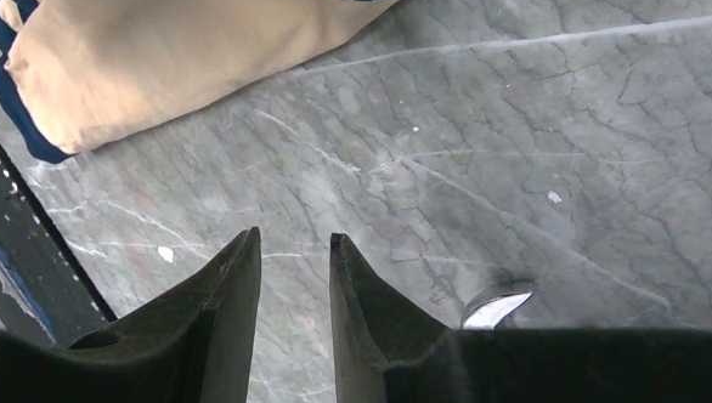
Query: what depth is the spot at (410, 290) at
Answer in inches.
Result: 8.2 inches
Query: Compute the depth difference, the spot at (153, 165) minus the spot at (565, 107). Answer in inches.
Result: 3.1 inches
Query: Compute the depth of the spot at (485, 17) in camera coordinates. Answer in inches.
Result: 6.1 inches
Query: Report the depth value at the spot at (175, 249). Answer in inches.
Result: 10.0 inches
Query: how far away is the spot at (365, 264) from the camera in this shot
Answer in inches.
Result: 4.6 inches
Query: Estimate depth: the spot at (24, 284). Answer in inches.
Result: 12.9 inches
